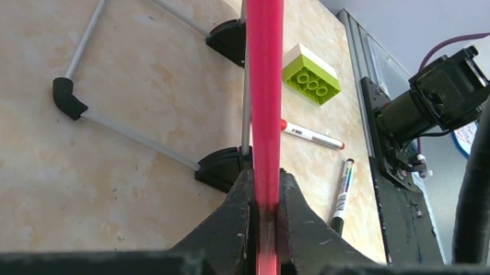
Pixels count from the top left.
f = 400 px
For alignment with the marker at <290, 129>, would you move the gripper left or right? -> right
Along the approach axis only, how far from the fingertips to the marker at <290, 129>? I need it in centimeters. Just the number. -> 16.8
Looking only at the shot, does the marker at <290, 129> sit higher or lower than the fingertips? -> higher
